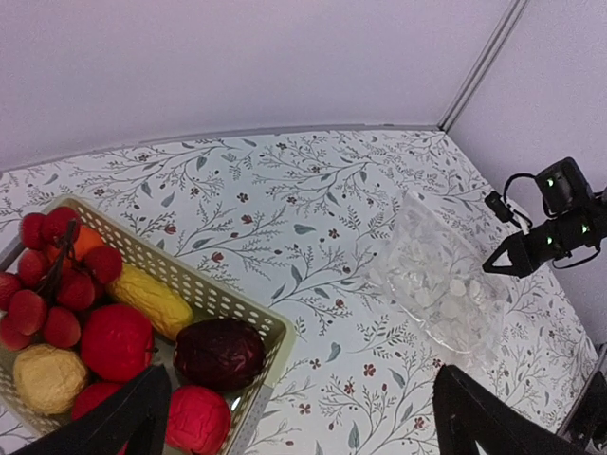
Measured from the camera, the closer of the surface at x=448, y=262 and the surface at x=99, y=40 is the surface at x=99, y=40.
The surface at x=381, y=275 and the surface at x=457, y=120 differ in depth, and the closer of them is the surface at x=381, y=275.
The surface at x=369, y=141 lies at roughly 64.8 cm from the camera.
